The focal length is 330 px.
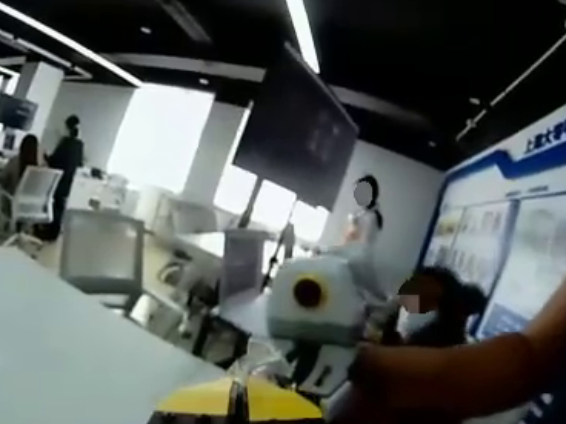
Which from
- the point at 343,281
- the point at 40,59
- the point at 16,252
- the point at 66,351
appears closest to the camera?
the point at 343,281

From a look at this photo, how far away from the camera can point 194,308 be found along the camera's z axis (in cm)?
220.6

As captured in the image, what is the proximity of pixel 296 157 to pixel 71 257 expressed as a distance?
1.02m

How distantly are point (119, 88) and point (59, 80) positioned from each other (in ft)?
4.16

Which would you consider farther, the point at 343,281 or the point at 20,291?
the point at 20,291

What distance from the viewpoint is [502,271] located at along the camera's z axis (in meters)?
1.87

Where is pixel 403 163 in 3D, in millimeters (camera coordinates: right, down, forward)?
(1703, -681, 4324)

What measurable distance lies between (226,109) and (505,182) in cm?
397.5

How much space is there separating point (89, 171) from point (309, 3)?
342.6 cm

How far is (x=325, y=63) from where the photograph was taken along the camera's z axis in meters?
3.39

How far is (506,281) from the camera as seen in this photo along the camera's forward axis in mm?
1752

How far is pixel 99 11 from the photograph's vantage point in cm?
300.2

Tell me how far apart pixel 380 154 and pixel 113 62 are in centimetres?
423.7

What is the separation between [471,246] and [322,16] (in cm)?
240.3

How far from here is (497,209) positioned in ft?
7.43

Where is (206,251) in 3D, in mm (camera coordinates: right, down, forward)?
(-519, 269, 2180)

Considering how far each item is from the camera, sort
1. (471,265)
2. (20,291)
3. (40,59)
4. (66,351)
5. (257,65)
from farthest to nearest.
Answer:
1. (40,59)
2. (257,65)
3. (471,265)
4. (20,291)
5. (66,351)

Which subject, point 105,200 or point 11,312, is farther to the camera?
point 105,200

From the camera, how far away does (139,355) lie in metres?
0.68

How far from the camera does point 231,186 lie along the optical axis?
15.472 ft

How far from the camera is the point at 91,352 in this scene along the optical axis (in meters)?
0.60

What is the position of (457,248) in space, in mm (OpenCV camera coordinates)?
(1743, 331, 2888)

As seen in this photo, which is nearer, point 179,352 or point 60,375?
point 60,375
